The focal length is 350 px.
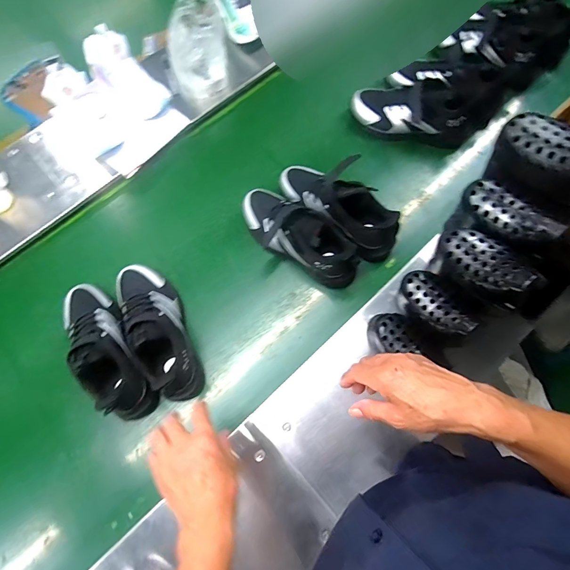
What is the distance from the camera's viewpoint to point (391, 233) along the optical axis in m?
0.649

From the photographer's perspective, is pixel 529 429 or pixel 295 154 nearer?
pixel 529 429

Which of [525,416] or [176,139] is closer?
[525,416]

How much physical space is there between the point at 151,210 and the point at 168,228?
61 millimetres

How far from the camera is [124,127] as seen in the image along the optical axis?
0.779m

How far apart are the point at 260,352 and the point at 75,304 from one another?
0.349 meters

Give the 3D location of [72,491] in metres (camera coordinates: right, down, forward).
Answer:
(-0.356, 0.345, 0.589)

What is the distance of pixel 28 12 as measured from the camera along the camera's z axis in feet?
5.894

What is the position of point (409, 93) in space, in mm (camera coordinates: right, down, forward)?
(251, -389, 713)

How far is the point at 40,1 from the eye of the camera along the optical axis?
1762mm

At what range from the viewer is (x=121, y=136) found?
780 millimetres

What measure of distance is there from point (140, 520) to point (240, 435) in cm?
23.0

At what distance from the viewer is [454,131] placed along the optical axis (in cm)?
75.1

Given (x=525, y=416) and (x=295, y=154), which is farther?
(x=295, y=154)

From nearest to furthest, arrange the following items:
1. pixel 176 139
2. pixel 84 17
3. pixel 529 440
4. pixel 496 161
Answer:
pixel 529 440 < pixel 496 161 < pixel 176 139 < pixel 84 17

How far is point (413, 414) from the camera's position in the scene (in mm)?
353

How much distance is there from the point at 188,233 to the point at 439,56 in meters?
0.739

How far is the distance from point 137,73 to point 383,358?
0.759 meters

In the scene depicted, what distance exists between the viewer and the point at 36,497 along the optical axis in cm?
59.5

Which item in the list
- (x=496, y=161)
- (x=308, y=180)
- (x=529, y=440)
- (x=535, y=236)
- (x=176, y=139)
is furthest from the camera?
(x=176, y=139)

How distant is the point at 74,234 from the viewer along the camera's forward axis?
0.746 meters

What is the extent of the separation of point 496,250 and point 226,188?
22.81 inches

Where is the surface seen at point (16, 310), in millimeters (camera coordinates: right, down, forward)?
(-532, 50, 699)
